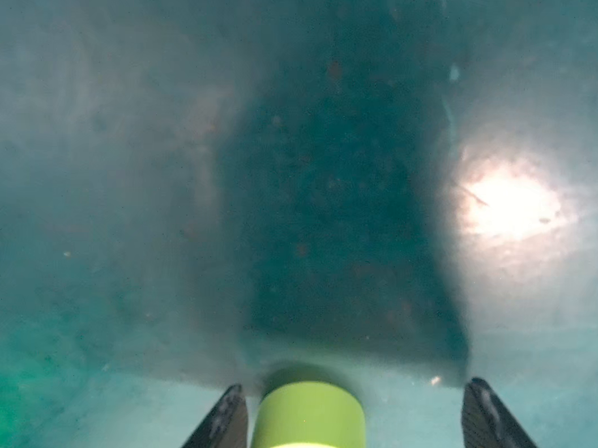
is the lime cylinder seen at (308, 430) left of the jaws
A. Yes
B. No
A
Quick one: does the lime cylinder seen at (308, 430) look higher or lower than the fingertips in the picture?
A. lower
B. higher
A
